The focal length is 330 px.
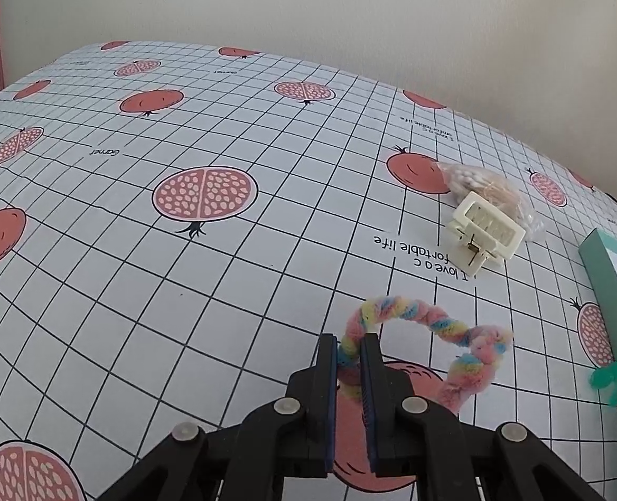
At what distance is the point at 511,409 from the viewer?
135 millimetres

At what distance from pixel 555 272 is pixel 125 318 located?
0.31m

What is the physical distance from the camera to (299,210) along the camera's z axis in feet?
0.69

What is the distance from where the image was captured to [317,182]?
0.768ft

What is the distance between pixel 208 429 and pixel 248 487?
0.08 m

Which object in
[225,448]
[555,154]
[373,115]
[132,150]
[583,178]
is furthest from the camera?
[555,154]

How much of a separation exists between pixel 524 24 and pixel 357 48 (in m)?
0.27

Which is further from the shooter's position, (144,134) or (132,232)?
(144,134)

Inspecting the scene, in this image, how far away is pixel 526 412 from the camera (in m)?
0.13

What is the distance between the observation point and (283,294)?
0.550 ft

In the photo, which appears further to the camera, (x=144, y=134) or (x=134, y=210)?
(x=144, y=134)

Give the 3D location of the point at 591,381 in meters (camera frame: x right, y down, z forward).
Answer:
(0.195, 0.091, 0.147)

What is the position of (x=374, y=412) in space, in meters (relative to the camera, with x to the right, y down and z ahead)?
(0.017, 0.043, 0.077)

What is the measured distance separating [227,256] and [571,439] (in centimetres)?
23.6

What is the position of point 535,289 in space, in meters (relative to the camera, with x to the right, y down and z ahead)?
(0.169, 0.029, 0.198)

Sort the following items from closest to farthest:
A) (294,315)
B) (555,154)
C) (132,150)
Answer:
(294,315), (132,150), (555,154)

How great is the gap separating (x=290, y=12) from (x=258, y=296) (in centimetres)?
49.0

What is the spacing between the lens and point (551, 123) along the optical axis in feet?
1.31

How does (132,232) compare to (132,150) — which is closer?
(132,232)

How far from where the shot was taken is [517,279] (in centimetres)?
20.2

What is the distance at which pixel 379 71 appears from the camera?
1.494 feet

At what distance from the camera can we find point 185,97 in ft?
1.01

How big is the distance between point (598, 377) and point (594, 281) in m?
0.11
